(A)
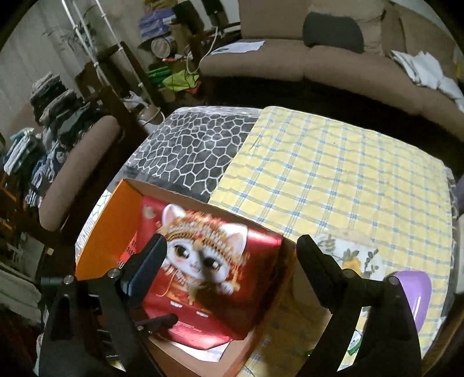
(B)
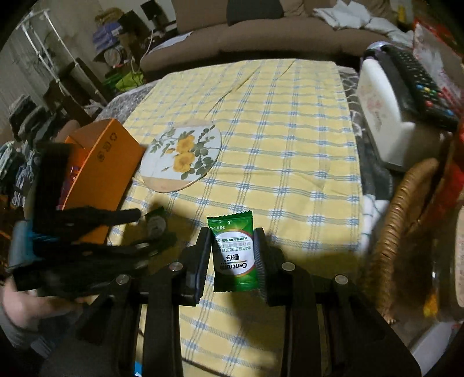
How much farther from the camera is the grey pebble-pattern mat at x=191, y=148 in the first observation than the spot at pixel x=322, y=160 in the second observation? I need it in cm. 21.4 cm
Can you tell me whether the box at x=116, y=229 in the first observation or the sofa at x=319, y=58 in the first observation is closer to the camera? the box
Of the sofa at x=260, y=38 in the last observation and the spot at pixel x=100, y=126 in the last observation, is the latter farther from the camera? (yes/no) no
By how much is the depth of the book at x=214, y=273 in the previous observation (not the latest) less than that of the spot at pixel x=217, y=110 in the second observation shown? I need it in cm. 14.0 cm
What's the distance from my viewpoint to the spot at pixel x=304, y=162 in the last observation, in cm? 21.5 cm
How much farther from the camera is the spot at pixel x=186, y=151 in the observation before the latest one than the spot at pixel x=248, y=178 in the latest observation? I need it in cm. 19.5 cm
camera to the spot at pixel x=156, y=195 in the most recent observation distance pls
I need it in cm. 25.4 cm
